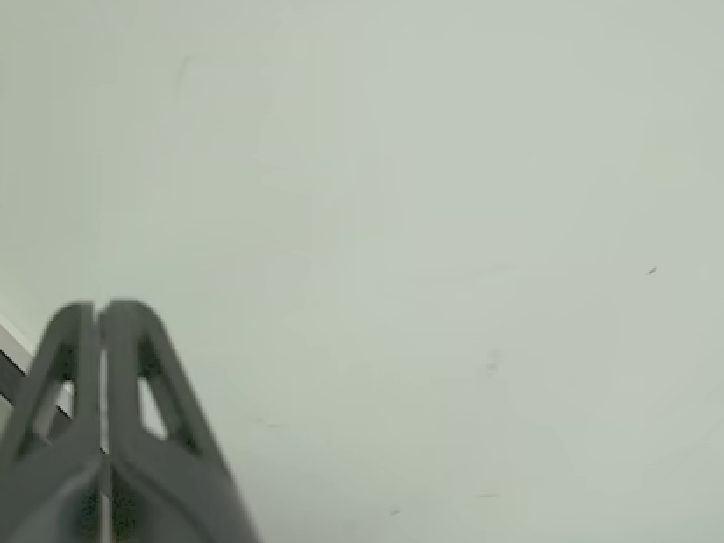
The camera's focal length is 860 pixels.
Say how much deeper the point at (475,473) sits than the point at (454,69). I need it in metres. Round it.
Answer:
0.25
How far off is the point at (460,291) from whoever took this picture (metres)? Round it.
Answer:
0.87
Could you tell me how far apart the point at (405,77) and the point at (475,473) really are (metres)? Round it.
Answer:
0.46
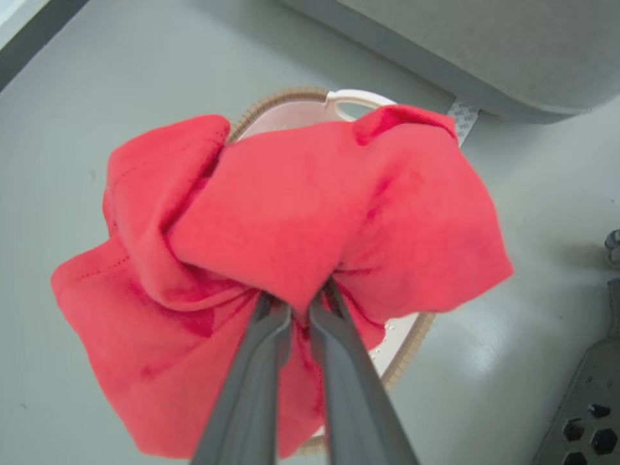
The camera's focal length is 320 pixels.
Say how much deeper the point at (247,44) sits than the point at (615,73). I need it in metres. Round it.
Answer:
0.24
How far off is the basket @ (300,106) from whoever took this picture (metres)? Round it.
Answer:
0.31
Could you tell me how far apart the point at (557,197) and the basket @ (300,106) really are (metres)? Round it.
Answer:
0.40
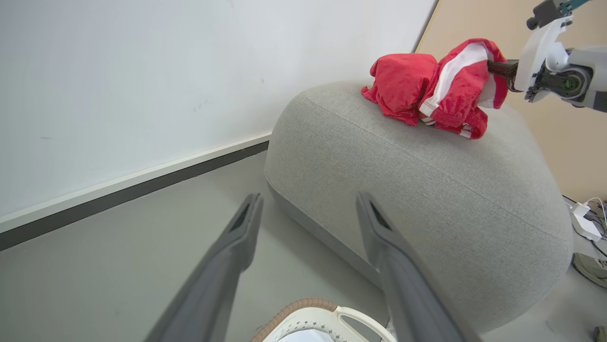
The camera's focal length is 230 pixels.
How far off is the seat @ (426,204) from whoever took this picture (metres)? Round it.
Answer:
0.37
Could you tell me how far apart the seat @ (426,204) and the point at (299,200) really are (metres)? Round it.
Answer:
0.25
